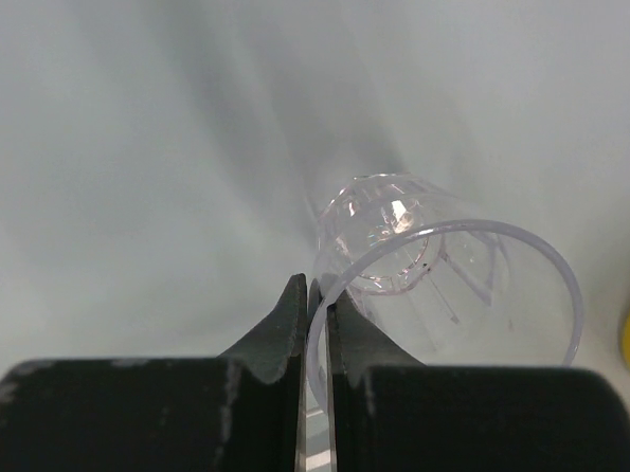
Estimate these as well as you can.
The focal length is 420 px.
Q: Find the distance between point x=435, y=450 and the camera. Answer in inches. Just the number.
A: 1.2
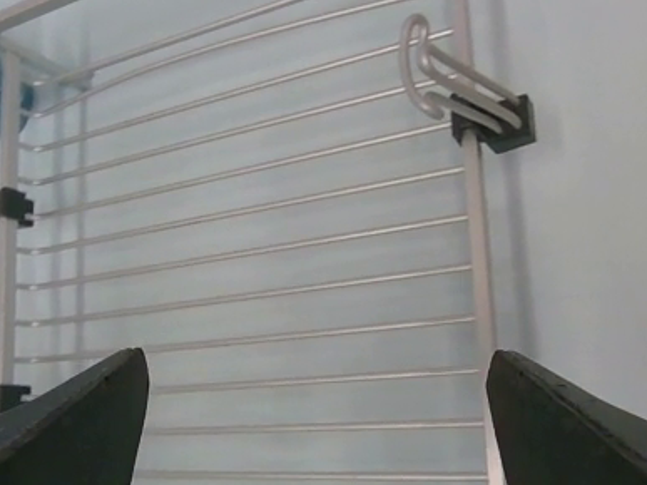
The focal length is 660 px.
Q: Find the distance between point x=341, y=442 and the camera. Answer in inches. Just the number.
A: 14.0
